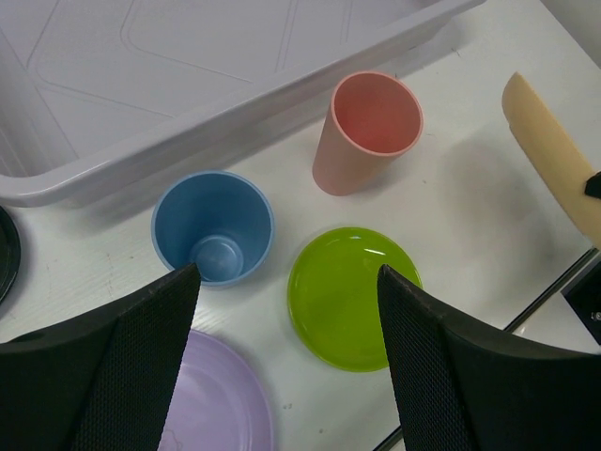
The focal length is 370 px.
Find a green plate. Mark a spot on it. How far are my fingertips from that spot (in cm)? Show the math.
Where the fingertips would meet: pixel (285, 270), depth ≈ 14.9 cm
Green plate: pixel (332, 290), depth ≈ 39.7 cm
Forward = object depth - fingertip depth = 39.7 - 14.9 = 24.8 cm
Right of the fingertips ≈ 4.1 cm
Down from the fingertips ≈ 5.0 cm
Straight-line distance = √(forward² + right² + down²) = √(24.8² + 4.1² + 5.0²) = 25.6 cm
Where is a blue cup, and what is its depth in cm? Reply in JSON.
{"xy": [213, 218], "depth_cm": 35.3}
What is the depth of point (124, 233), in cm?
37.4
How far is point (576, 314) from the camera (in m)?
0.452
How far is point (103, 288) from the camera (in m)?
0.355
